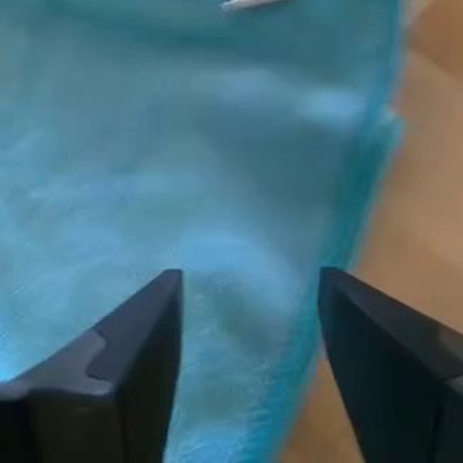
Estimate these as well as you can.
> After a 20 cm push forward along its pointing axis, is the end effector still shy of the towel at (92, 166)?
No.
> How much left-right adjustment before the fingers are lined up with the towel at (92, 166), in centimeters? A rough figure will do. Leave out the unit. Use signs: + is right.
-6
